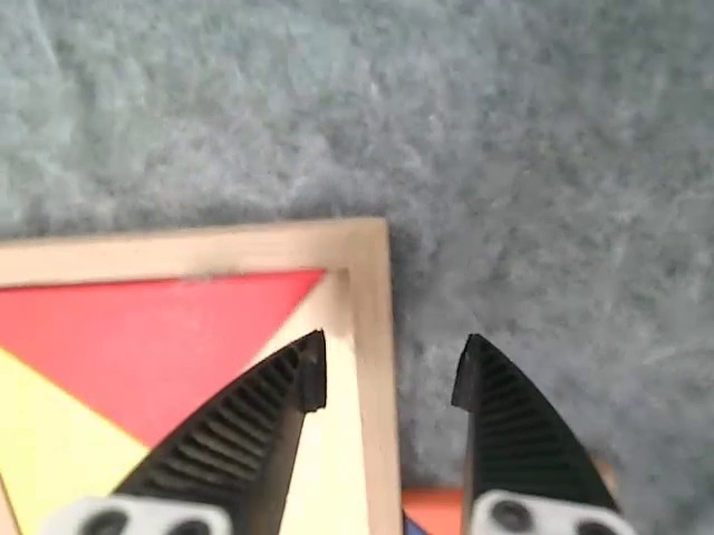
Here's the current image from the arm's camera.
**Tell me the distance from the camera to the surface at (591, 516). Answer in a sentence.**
The estimated depth of the surface at (591, 516) from the camera is 73 millimetres.

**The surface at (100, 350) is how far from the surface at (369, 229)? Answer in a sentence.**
A straight line from the surface at (369, 229) to the surface at (100, 350) would be 79 millimetres long.

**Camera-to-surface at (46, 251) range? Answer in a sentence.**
The distance from the camera to the surface at (46, 251) is 124 millimetres.

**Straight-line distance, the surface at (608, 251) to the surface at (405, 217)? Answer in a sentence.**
Measured in 3D, the distance from the surface at (608, 251) to the surface at (405, 217) is 51 millimetres.

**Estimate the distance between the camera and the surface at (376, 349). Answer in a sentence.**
The z-distance from the camera to the surface at (376, 349) is 133 millimetres.

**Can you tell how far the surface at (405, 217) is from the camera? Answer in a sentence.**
From where the picture was taken, the surface at (405, 217) is about 127 millimetres away.

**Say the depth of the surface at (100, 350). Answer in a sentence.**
Relative to the camera, the surface at (100, 350) sits at a depth of 135 millimetres.

